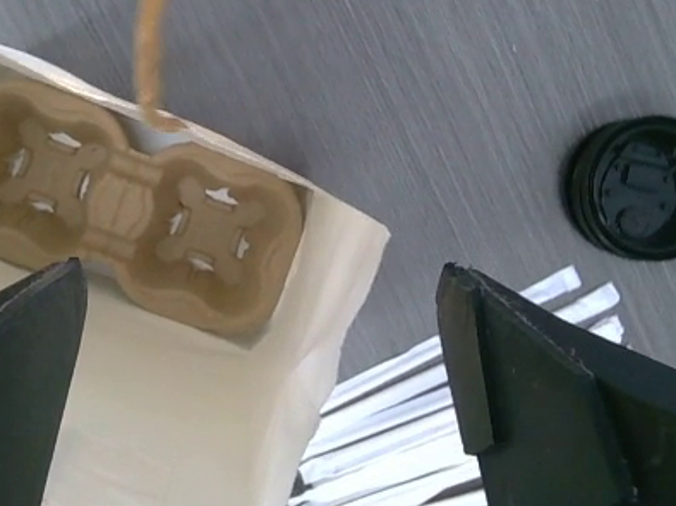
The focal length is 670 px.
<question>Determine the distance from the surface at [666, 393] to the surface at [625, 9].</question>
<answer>0.438 m.</answer>
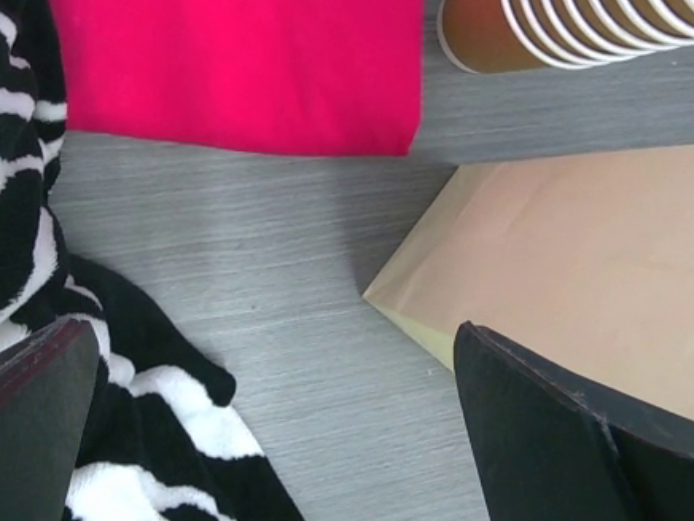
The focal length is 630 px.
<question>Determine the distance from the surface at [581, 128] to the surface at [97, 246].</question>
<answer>0.335 m.</answer>
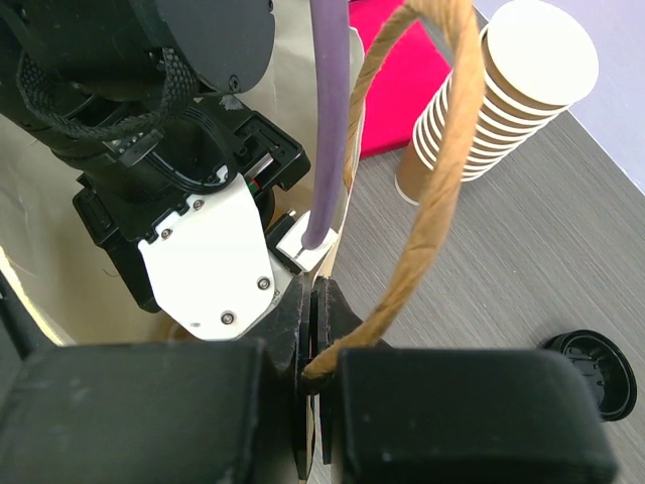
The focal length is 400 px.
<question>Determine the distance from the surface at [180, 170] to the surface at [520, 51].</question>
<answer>0.247 m.</answer>
